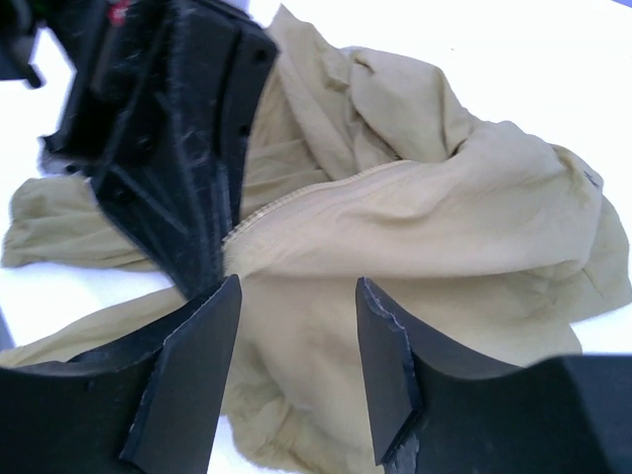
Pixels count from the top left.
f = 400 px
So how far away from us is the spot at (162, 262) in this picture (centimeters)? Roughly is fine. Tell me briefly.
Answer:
I'd estimate 18 cm.
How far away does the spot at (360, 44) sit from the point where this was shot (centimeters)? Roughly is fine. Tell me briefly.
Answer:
Around 46 cm.
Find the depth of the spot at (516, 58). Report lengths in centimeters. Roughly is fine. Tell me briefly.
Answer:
The camera is 42 cm from the spot at (516, 58).
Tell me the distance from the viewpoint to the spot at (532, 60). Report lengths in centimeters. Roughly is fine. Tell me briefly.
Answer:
Roughly 41 cm.
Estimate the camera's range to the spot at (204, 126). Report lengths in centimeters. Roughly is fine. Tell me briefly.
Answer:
I'd estimate 16 cm.
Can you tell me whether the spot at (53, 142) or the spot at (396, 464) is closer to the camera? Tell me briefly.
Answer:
It looks like the spot at (396, 464) is nearer.
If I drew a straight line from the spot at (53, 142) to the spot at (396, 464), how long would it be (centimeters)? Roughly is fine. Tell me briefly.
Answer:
Around 18 cm.
